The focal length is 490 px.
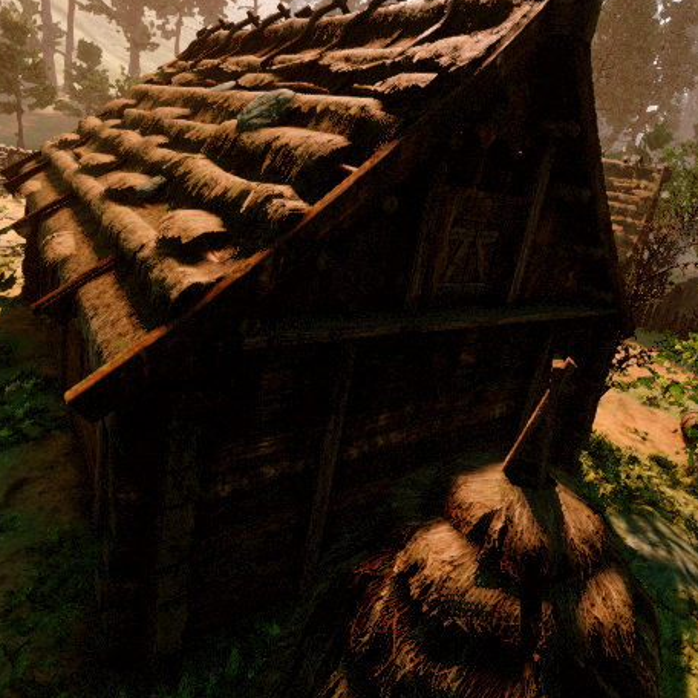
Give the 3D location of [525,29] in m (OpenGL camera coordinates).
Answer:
(1.94, 3.50, -4.81)

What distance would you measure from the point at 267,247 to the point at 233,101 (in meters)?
4.39

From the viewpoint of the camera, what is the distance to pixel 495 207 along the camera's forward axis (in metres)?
6.45

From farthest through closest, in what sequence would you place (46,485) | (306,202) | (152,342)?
(46,485) > (306,202) > (152,342)

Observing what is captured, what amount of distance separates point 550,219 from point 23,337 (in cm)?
1198

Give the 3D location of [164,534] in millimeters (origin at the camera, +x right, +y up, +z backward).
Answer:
(-1640, -1655, -4930)

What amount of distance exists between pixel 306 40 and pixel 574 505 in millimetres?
8804

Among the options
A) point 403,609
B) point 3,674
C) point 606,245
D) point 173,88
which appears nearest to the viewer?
point 403,609

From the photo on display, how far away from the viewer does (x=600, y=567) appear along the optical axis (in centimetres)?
324

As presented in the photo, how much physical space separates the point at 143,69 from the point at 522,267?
85717 mm

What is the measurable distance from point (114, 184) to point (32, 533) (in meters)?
4.94

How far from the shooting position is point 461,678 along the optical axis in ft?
9.56

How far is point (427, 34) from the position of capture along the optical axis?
556 centimetres

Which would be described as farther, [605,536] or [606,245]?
[606,245]

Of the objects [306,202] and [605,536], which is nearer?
[605,536]

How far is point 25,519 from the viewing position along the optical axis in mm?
7456

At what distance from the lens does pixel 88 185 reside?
811cm

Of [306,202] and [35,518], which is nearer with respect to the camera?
[306,202]

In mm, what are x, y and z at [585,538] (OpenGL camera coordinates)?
(1551, -1210, -3185)

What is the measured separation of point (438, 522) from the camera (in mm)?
3443

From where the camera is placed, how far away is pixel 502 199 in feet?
21.0

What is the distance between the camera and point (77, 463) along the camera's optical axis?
28.3 feet

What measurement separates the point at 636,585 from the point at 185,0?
69.7 metres
